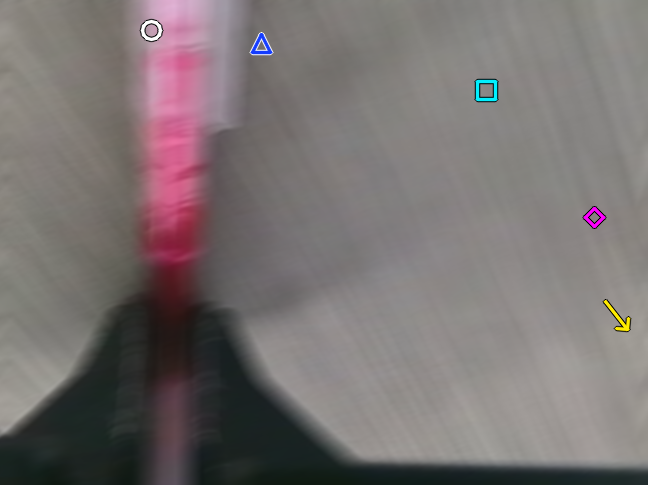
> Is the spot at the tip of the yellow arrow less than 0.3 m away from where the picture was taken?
Yes.
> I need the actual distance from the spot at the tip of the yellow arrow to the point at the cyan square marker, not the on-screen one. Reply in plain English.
The vector from the spot at the tip of the yellow arrow to the point at the cyan square marker has a length of 0.07 m.
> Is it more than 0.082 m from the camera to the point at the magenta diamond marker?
Yes.
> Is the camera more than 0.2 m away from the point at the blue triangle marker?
No.
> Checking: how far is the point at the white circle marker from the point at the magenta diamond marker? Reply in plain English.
The real-world distance between the point at the white circle marker and the point at the magenta diamond marker is approximately 0.09 m.
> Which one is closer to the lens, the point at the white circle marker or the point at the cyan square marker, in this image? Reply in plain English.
Between the point at the white circle marker and the point at the cyan square marker, the one that comes first in depth is the point at the white circle marker.
